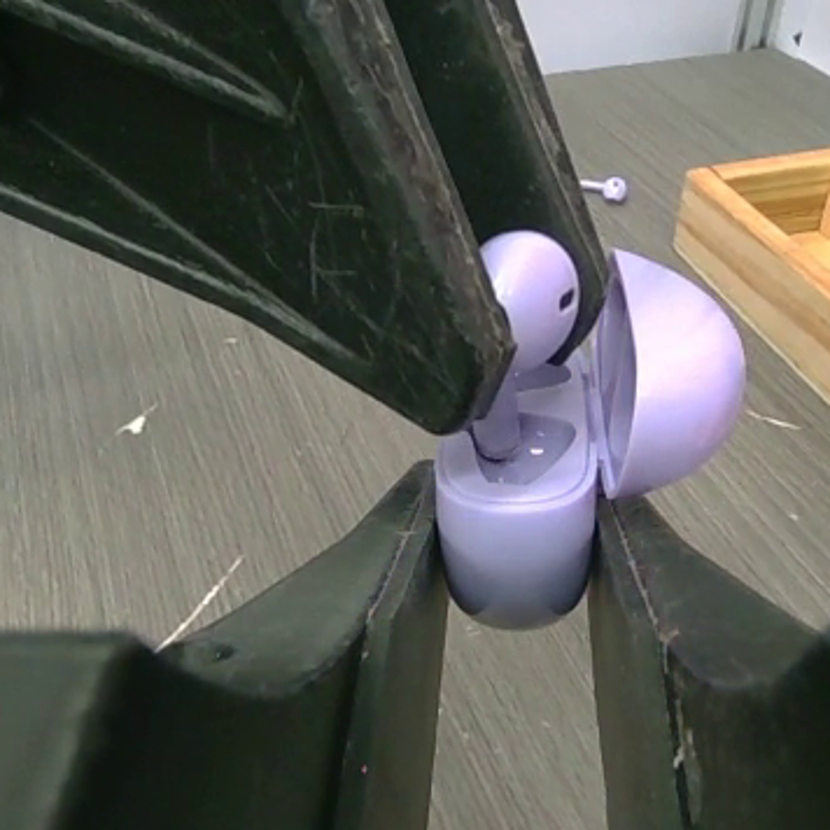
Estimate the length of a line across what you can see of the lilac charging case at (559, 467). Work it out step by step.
Actual span ≈ 4.9 cm
Endpoints: (450, 586), (714, 299)
Apparent span = √((714 - 450)² + (586 - 299)²) = 390 px
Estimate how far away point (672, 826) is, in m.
0.060
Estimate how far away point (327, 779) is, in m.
0.062
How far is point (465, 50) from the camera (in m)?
0.103
